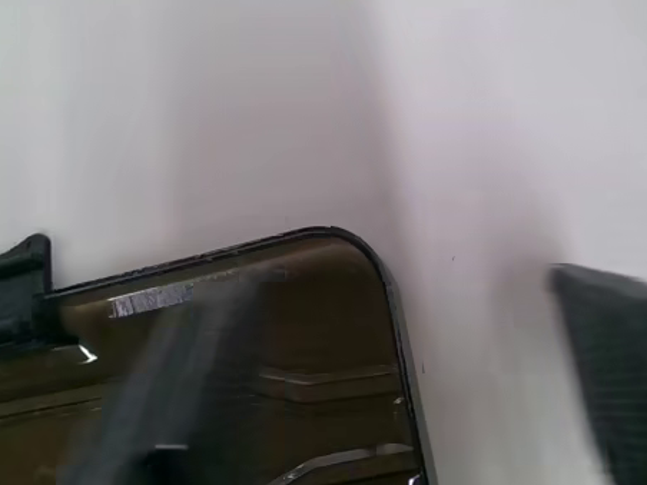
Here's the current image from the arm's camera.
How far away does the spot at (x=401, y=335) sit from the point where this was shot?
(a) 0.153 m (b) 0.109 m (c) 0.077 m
(b) 0.109 m
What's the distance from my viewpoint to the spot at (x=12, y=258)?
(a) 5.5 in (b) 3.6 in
(a) 5.5 in
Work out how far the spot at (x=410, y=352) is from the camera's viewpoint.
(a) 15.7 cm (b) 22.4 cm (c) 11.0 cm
(c) 11.0 cm
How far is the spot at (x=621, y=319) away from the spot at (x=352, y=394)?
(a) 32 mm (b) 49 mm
(b) 49 mm
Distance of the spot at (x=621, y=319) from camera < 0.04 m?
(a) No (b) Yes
(a) No
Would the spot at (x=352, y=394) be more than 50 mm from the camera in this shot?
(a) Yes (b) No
(a) Yes
